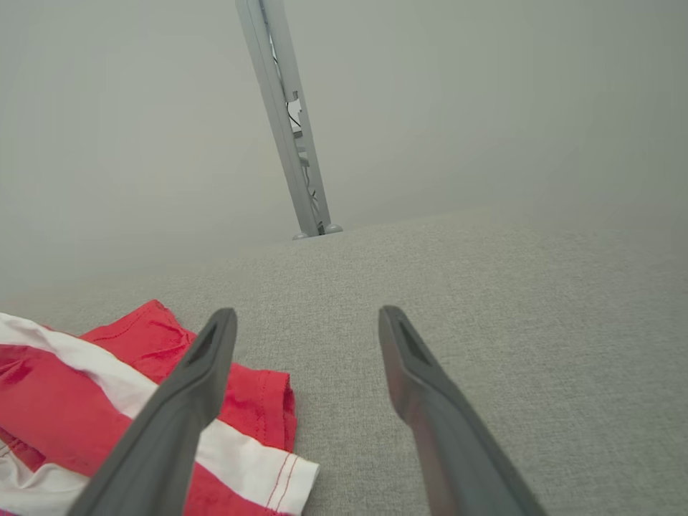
Question: How far is the spot at (88,198) from me, looking through this camera (cm)? Just the number.
Answer: 69.1

Question: How much is the distance from the garment at (59,402) to the spot at (88,198) (cm)? Just the number.
Answer: 68.0

Question: For my depth test, please say which of the garment at (59,402) and the spot at (610,161) is the farther object.
Answer: spot at (610,161)

Question: Could you estimate how far the spot at (334,273) is from the camera (cm)? Just the number.
Answer: 34.6

Question: Depth of the spot at (405,253) from the viewer (cm)? Just the number.
Answer: 35.9

Question: I need the actual distance from the spot at (503,236) to the spot at (489,254), not the on-screen one. Measure in cm. Just the number.
Answer: 3.7

Question: Straight-line distance, the spot at (610,161) to the spot at (334,273) (cm)? Just the number.
Answer: 62.9

Question: how far behind the spot at (613,433), depth-wise, is the spot at (489,254) (cm)? Just the number.
Answer: 15.4

